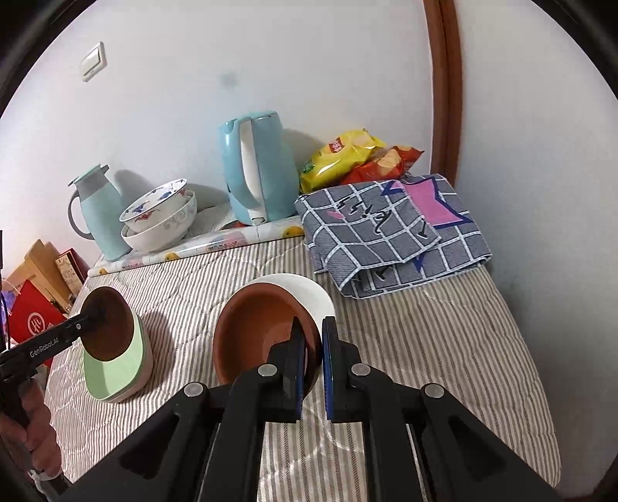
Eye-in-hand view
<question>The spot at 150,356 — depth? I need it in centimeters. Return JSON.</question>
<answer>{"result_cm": 23.4}</answer>
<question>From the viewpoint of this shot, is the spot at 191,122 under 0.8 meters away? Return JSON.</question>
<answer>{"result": true}</answer>
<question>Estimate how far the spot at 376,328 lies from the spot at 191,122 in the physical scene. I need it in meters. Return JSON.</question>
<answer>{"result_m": 0.506}</answer>
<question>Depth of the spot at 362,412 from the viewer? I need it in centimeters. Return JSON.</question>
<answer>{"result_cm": 6.2}</answer>
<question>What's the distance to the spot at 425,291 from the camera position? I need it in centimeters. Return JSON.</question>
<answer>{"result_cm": 27.7}</answer>
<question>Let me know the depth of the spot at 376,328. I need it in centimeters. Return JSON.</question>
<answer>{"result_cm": 25.1}</answer>
